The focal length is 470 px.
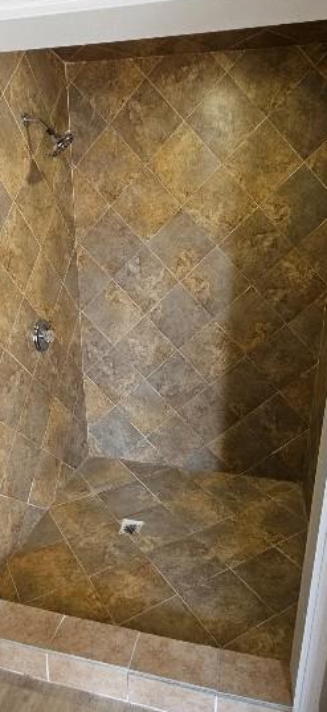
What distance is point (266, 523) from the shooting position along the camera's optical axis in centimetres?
229

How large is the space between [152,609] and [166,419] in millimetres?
1069

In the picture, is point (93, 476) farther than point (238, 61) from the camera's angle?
Yes

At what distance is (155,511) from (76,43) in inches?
78.8

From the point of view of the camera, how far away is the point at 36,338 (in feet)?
7.07

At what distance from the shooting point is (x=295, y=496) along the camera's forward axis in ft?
8.19

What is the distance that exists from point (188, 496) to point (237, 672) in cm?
105

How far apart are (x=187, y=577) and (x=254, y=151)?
1.91 metres

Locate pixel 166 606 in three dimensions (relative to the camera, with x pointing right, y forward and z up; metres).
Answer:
(0.01, 1.81, -0.98)

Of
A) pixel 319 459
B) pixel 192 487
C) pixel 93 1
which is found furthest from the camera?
pixel 192 487

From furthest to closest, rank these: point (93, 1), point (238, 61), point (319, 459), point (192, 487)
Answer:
point (192, 487) → point (238, 61) → point (319, 459) → point (93, 1)

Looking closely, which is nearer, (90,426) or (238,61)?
(238,61)

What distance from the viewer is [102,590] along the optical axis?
189cm

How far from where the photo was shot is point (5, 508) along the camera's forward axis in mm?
2033

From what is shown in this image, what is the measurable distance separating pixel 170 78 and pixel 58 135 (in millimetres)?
575

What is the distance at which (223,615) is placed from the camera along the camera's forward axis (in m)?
1.77

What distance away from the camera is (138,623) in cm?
173

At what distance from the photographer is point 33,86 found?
6.67 feet

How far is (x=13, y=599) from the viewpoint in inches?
72.6

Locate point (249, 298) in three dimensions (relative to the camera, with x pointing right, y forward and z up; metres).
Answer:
(0.43, 2.36, 0.29)

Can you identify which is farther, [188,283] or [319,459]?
[188,283]

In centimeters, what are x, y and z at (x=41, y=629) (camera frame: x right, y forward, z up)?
(-43, 162, -96)

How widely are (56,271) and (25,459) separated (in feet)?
3.02
